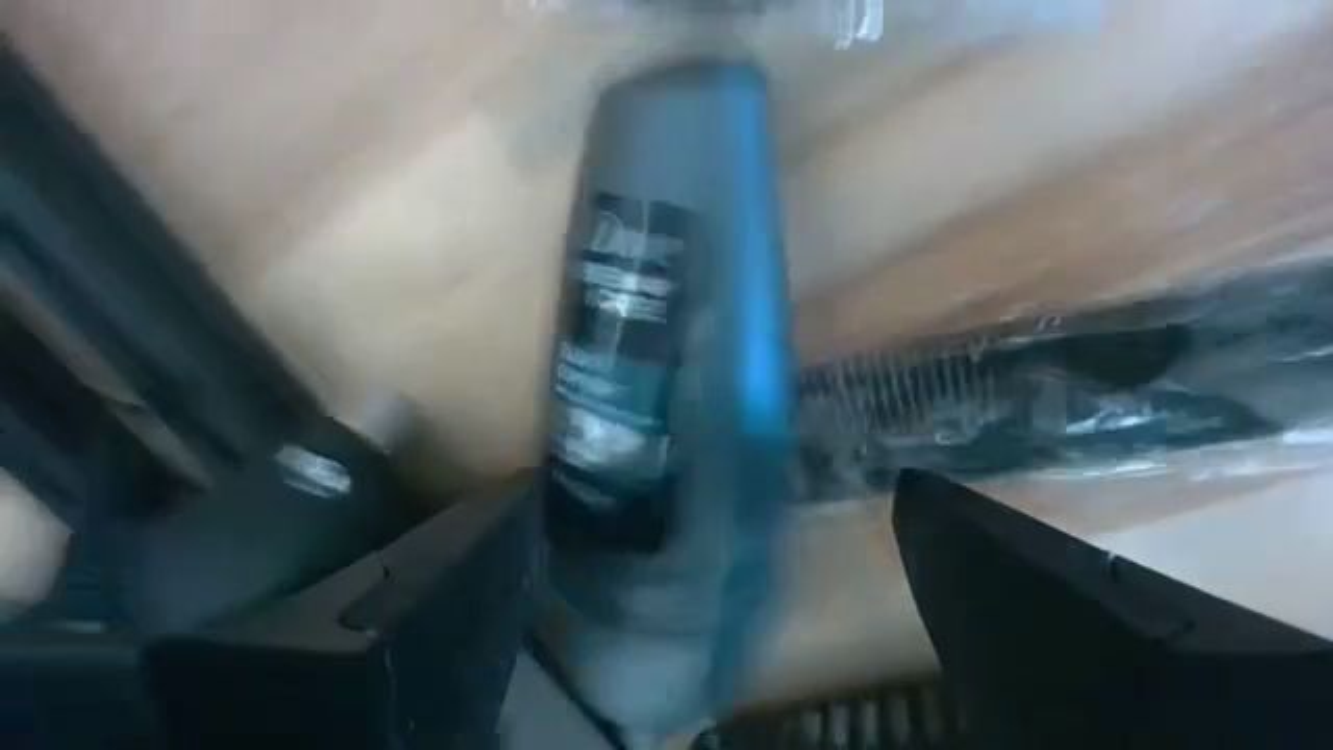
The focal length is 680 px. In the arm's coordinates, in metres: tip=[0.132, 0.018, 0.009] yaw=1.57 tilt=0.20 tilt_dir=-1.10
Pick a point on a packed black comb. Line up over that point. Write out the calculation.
Packed black comb: at (1042, 386)
Spot straight below the gripper: (733, 498)
Gap right in the image ≈ 0.051 m
Gap up in the image ≈ 0.014 m
Image right, in the arm's axes = (cos(yaw), sin(yaw)) = (cos(1.57), sin(1.57)) = (0.001, 1.000)
Image up, in the arm's axes = (-sin(yaw), cos(yaw)) = (-1.000, 0.001)
Move = gap right · image right + gap up · image up = 0.051 · (0.001, 1.000) + 0.014 · (-1.000, 0.001) = (-0.014, 0.051) m
New position = tip + move = (0.132, 0.018) + (-0.014, 0.051) = (0.118, 0.069) m
Length of the move = √((-0.014)² + 0.051²) = 0.053 m
Lined up to begin with (within 0.02 m)? 0.053 ≥ 0.02, so no
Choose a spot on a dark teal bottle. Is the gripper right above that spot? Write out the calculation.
Dark teal bottle: at (667, 357)
Spot straight below the gripper: (733, 498)
Gap right in the image ≈ -0.010 m
Gap up in the image ≈ 0.026 m
Image right, in the arm's axes = (cos(yaw), sin(yaw)) = (cos(1.57), sin(1.57)) = (0.001, 1.000)
Image up, in the arm's axes = (-sin(yaw), cos(yaw)) = (-1.000, 0.001)
Move = gap right · image right + gap up · image up = -0.010 · (0.001, 1.000) + 0.026 · (-1.000, 0.001) = (-0.026, -0.010) m
New position = tip + move = (0.132, 0.018) + (-0.026, -0.010) = (0.106, 0.008) m
Length of the move = √((-0.026)² + (-0.010)²) = 0.028 m
Lined up (within 0.02 m)? 0.028 ≥ 0.02, so no
